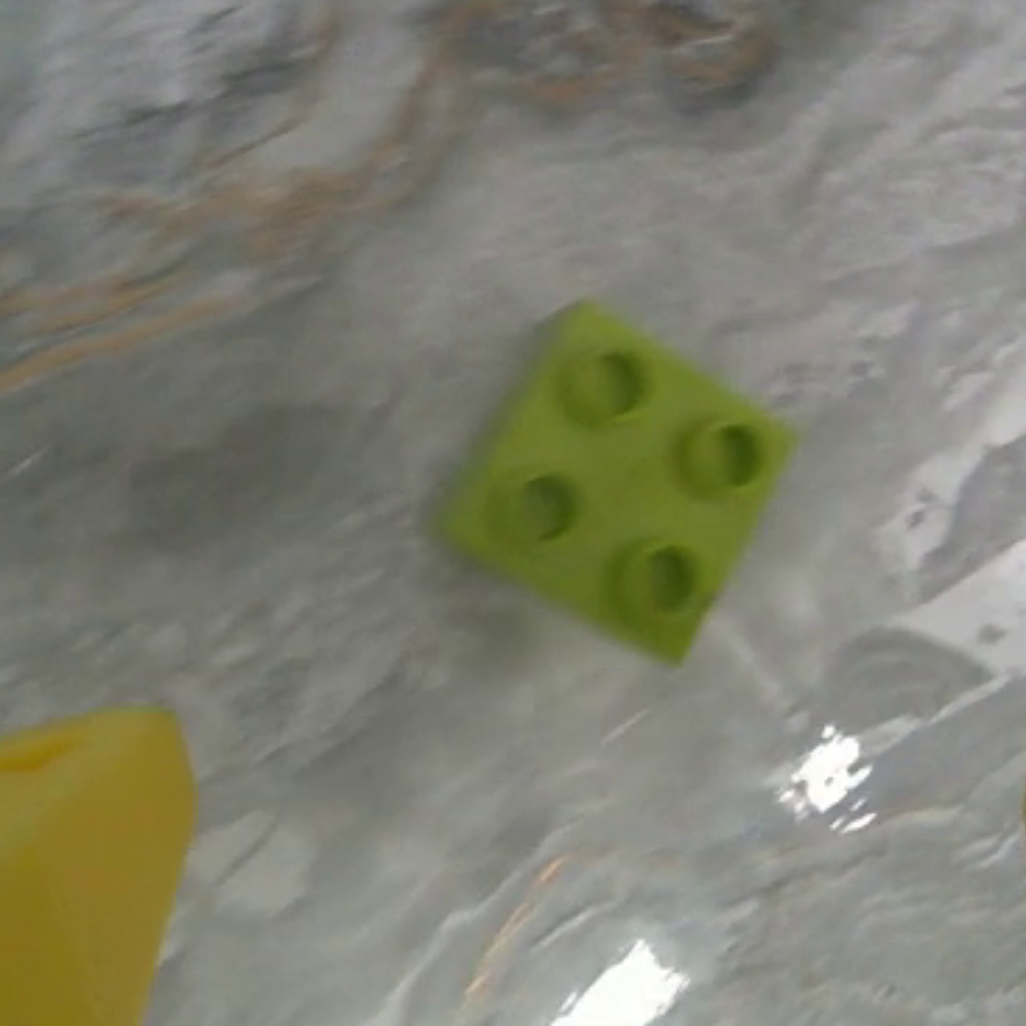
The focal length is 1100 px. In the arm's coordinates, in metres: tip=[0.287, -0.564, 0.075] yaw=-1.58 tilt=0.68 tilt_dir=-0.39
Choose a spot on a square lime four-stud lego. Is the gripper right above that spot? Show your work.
Square lime four-stud lego: at (619, 479)
Spot straight below the gripper: (500, 699)
Gap right in the image: about 0.010 m
Gap up in the image: about 0.026 m
Image right, in the arm's axes = (cos(yaw), sin(yaw)) = (cos(-1.58), sin(-1.58)) = (-0.009, -1.000)
Image up, in the arm's axes = (-sin(yaw), cos(yaw)) = (1.000, -0.009)
Move = gap right * image right + gap up * image up = 0.010 * (-0.009, -1.000) + 0.026 * (1.000, -0.009) = (0.026, -0.010) m
Goal = tip + move = (0.287, -0.564) + (0.026, -0.010) = (0.313, -0.574) m
Distance to move = sqrt(0.026^2 + (-0.010)^2) = 0.028 m
Lined up (within 0.02 m)? 0.028 >= 0.02, so no
